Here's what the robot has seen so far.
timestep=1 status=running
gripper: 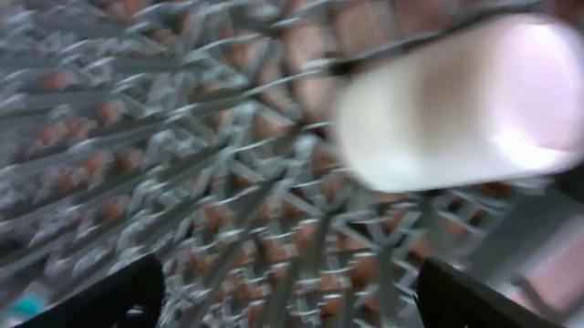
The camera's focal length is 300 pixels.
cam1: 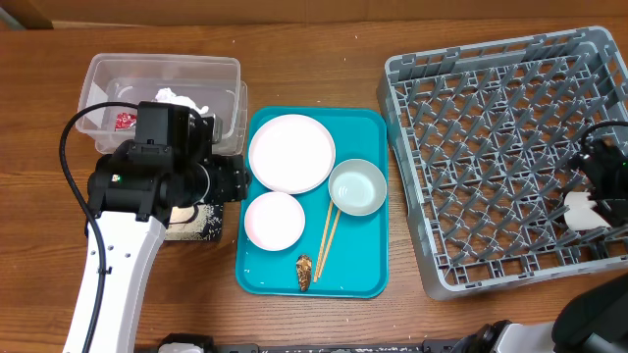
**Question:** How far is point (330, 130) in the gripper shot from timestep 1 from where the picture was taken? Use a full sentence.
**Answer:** Point (330, 130) in the gripper shot from timestep 1 appears at a camera distance of 8.7 inches.

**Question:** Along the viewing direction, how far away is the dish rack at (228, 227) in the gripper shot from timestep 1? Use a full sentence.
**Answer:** The dish rack at (228, 227) in the gripper shot from timestep 1 sits 10.6 inches from the camera.

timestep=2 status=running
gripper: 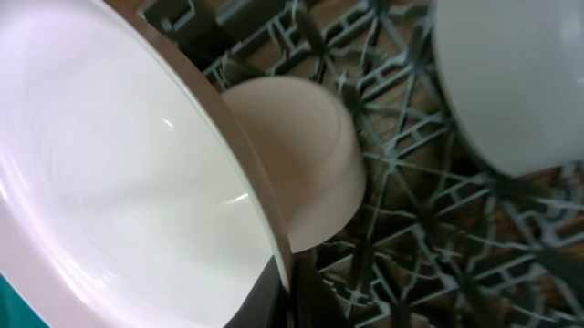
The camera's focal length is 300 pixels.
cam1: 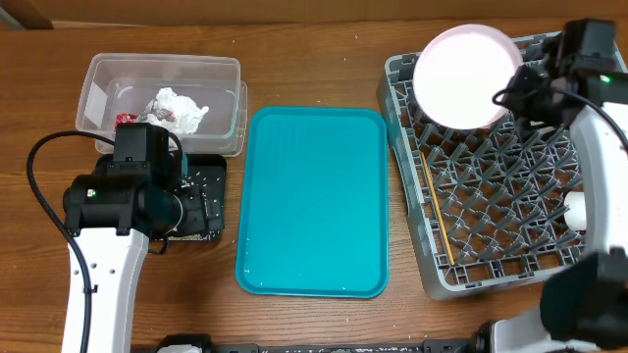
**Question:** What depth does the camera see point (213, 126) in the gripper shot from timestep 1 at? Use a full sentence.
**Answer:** The range from the camera to point (213, 126) in the gripper shot from timestep 1 is 9.4 inches.

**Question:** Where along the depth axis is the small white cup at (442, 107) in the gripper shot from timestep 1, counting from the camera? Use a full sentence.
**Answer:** Looking through the camera, the small white cup at (442, 107) in the gripper shot from timestep 1 is about 4.9 inches away.

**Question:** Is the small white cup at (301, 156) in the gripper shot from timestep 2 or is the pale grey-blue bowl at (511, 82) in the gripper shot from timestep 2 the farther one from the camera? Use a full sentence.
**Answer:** Of the small white cup at (301, 156) in the gripper shot from timestep 2 and the pale grey-blue bowl at (511, 82) in the gripper shot from timestep 2, the one farther from the camera is the small white cup.

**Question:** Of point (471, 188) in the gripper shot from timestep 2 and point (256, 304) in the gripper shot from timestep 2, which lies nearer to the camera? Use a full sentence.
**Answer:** Point (471, 188) in the gripper shot from timestep 2 and point (256, 304) in the gripper shot from timestep 2 differ in depth, and the closer of them is point (256, 304) in the gripper shot from timestep 2.

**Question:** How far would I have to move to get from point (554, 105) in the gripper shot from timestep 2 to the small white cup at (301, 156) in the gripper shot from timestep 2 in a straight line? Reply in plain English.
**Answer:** Straight-line distance, point (554, 105) in the gripper shot from timestep 2 to the small white cup at (301, 156) in the gripper shot from timestep 2: 4.2 inches.

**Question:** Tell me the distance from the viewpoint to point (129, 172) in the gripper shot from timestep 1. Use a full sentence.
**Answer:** Point (129, 172) in the gripper shot from timestep 1 appears at a camera distance of 10.7 inches.

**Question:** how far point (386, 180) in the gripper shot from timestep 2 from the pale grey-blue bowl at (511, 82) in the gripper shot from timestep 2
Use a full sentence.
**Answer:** The distance of point (386, 180) in the gripper shot from timestep 2 from the pale grey-blue bowl at (511, 82) in the gripper shot from timestep 2 is about 4.8 inches.

